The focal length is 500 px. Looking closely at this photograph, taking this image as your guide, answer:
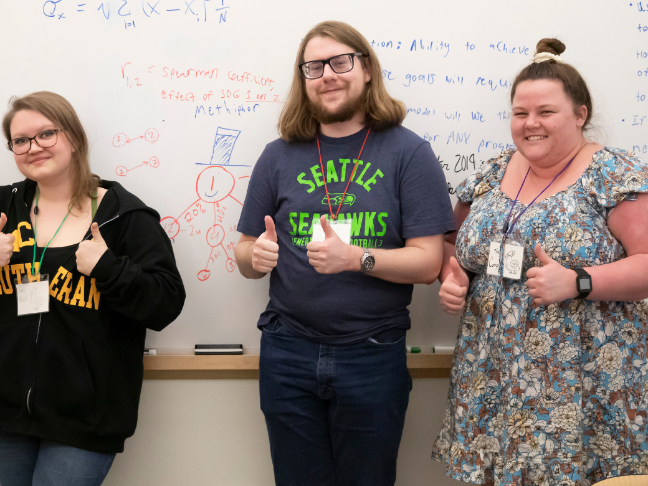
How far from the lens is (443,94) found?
1.91 meters

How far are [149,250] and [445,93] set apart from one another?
121cm

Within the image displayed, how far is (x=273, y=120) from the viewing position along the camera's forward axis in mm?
1903

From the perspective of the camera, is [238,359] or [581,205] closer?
[581,205]

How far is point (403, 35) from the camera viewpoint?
1881 mm

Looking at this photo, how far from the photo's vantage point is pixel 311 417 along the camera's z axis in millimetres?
1573

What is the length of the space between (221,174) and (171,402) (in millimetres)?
905

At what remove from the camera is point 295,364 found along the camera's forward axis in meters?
1.56

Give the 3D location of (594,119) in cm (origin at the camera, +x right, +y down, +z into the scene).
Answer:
(99, -45, 186)

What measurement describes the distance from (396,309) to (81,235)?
3.39ft

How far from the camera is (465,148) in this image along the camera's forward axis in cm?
193

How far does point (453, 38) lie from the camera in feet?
6.19

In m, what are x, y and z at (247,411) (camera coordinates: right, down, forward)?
(-0.30, 0.66, 1.96)

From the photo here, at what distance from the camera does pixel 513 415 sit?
141 cm

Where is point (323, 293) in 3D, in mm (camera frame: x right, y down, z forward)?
(-3, 155, 1544)

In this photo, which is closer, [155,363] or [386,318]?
[386,318]

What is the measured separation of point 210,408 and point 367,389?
0.75m

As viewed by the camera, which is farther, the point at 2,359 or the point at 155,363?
the point at 155,363

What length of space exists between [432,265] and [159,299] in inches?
33.2

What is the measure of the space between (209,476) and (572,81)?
1871 mm

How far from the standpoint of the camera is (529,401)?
140 cm
